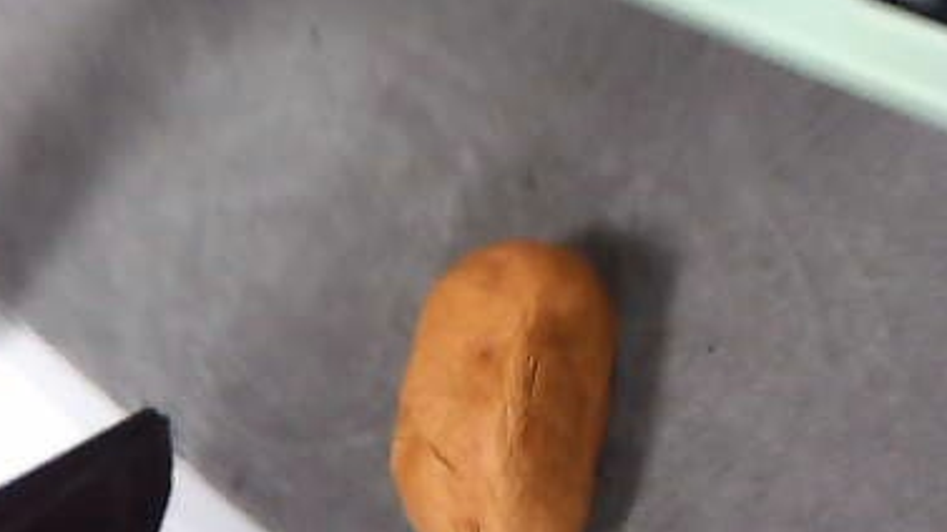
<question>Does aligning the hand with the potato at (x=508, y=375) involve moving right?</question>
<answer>No.</answer>
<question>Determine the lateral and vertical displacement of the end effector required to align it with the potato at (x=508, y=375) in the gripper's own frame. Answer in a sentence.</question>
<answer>The alignment correction needed for the potato at (x=508, y=375) in the gripper's frame is 0.8in left and 3.3in down.</answer>
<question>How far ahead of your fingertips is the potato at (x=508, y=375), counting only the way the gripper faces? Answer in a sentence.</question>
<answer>Ignoring sideways offset, the potato at (x=508, y=375) is ahead of the fingertips along the gripper's pointing direction by 6.0in.</answer>
